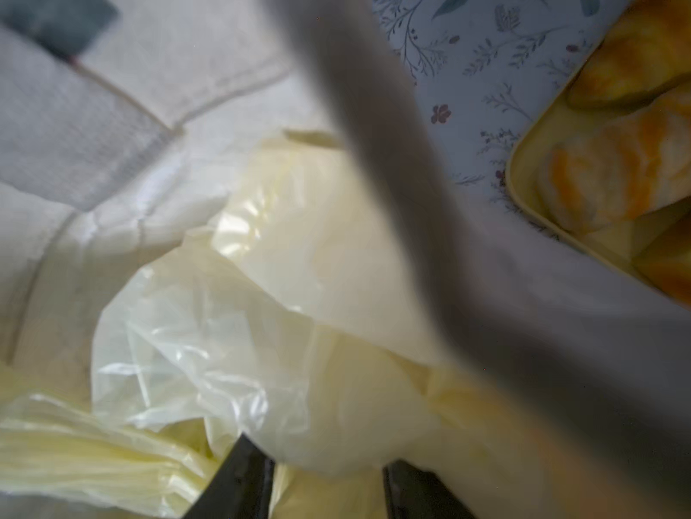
Measured from the camera, the yellow tray at (613, 244) is 203 mm away.
The left/right gap between the gripper fingers and the yellow tray at (613, 244) measures 201 mm to the right.
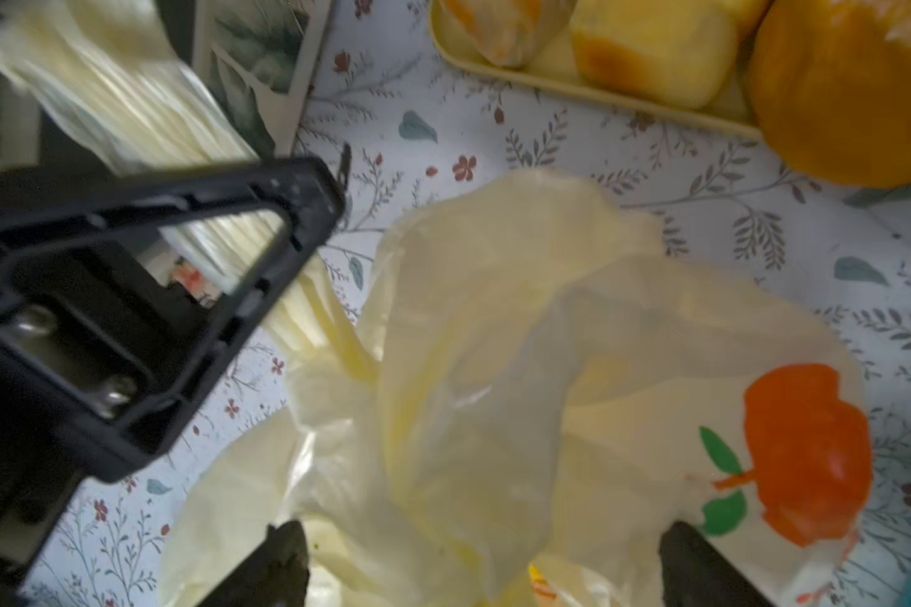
Measured from the camera, the yellow tray at (552, 73) is 251 mm away.
The left/right gap between the gripper fingers and the yellow tray at (552, 73) measures 42 mm to the right.
